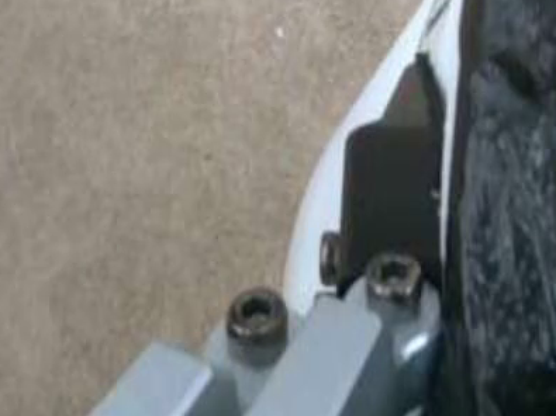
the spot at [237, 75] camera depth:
523 millimeters
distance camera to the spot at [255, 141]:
507 millimeters
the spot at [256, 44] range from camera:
534 millimeters
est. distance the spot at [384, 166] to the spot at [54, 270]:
379 millimeters
